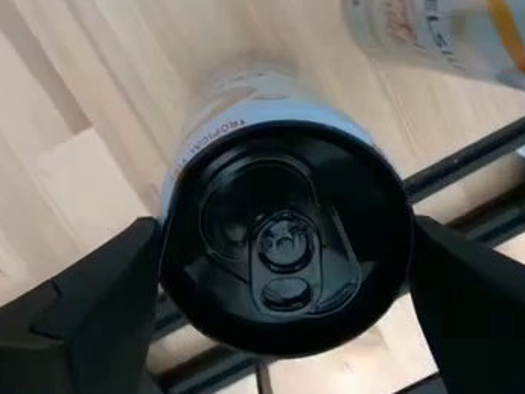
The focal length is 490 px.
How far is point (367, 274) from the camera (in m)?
0.109
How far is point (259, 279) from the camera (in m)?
0.107
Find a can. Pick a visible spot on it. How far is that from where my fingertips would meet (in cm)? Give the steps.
Where the fingertips would meet: at (291, 234), depth ≈ 10.9 cm
Can: at (288, 212), depth ≈ 10.7 cm
Ahead = object depth - fingertip depth = 10.7 - 10.9 = -0.2 cm
Right of the fingertips ≈ -0.1 cm
Down from the fingertips ≈ -0.5 cm
Distance = sqrt(ahead^2 + right^2 + down^2) = sqrt((-0.2)^2 + (-0.1)^2 + (-0.5)^2) = 0.5 cm
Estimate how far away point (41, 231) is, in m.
0.309
